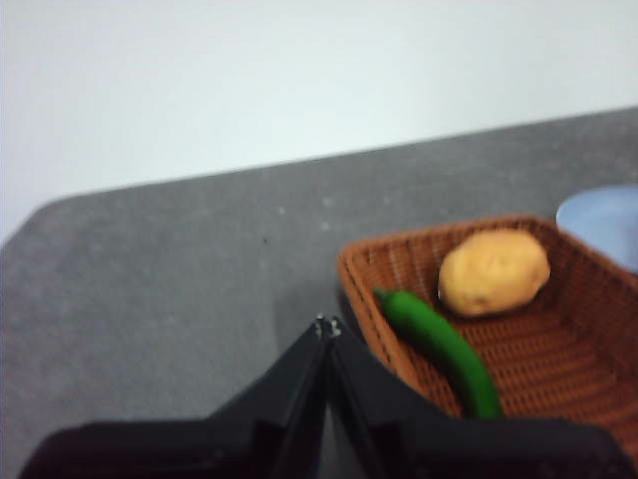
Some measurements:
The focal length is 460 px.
### is pixel <439, 266> nearer to camera compared to pixel <589, 270>
No

### From the camera, how far is the potato near <492, 273>?
0.337 m

### distance from camera to pixel <321, 176>?
0.717 m

### Tell me the distance between the potato near <492, 273> and pixel <207, 35>.
0.554 m

### Out of pixel <351, 215> and pixel <62, 410>, which is closer in?
Pixel <62, 410>

### hey which is further back, pixel <207, 35> or pixel <222, 387>
Pixel <207, 35>

### Checking: how far is pixel <439, 266> from pixel <351, 215>?
0.200 m

